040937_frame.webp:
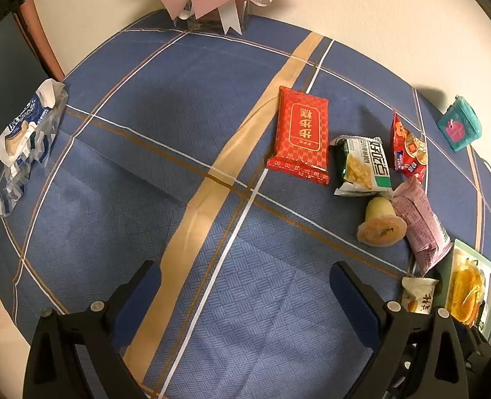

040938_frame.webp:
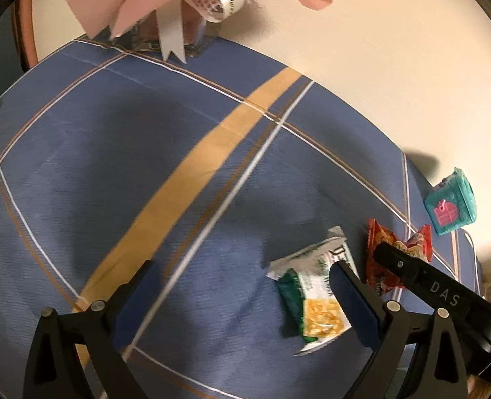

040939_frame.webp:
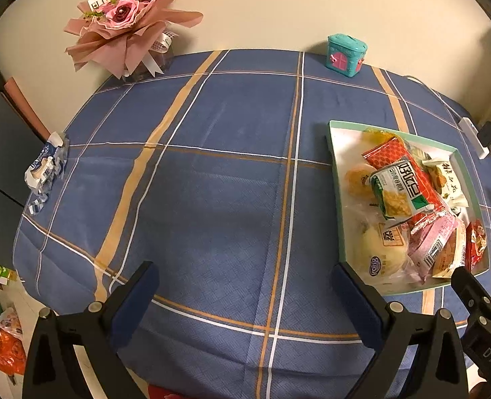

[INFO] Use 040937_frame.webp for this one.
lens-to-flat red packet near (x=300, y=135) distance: 7.5 in
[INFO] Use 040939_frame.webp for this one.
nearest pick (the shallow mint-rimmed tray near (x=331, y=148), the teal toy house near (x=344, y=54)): the shallow mint-rimmed tray
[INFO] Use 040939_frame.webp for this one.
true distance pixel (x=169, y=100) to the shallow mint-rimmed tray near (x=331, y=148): 12.8 in
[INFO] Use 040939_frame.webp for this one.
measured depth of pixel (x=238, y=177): 10.4 in
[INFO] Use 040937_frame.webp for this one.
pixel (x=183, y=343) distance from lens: 5.3 in
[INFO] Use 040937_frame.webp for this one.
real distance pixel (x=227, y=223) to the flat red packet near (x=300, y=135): 4.3 in
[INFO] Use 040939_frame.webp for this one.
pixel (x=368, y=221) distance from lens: 8.2 in
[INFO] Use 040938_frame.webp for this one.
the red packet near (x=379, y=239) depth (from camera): 6.0 in
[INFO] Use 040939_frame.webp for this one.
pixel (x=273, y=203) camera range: 9.6 in
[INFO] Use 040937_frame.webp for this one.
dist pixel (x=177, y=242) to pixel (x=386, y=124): 11.3 in
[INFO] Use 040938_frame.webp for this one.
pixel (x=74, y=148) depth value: 5.0 in
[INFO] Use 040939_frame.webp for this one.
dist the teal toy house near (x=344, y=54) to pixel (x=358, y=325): 18.7 in
